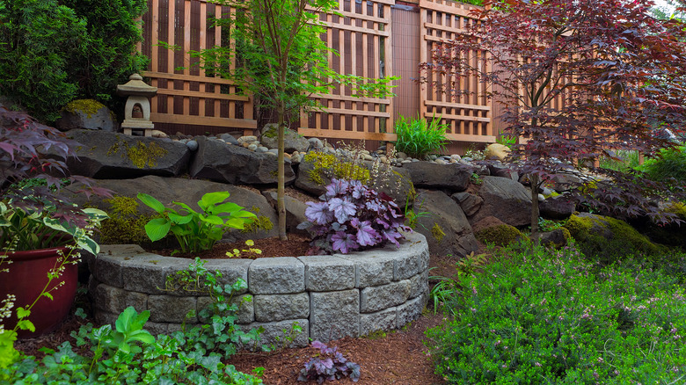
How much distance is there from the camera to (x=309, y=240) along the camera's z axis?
3.20 metres

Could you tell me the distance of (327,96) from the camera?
5008 mm

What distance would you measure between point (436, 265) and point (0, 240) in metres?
3.17

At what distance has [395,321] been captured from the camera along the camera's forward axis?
8.89ft

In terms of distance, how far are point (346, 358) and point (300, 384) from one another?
329 mm

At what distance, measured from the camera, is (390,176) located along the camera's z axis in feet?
13.6

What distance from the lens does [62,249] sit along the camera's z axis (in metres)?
2.24

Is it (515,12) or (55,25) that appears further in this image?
(515,12)

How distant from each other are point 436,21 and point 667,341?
482 centimetres

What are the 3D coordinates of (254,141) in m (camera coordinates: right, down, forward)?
(-0.94, -0.54, 4.30)

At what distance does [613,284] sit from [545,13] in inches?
93.3

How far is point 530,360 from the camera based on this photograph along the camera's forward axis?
185 centimetres

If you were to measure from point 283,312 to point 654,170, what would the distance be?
4490 millimetres

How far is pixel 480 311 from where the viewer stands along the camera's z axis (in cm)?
230

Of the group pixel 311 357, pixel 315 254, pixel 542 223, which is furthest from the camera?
pixel 542 223

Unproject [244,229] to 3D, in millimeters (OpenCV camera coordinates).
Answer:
(-786, 300, 3242)

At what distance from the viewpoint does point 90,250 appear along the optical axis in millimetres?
2271

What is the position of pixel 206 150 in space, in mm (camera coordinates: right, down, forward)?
(-1217, -372, 3600)

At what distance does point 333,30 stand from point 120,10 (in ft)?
8.18

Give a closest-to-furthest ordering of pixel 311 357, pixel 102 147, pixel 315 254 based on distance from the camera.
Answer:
pixel 311 357, pixel 315 254, pixel 102 147

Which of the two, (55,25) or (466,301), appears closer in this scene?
(466,301)

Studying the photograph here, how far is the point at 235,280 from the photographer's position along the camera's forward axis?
232 centimetres

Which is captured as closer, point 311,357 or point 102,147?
point 311,357
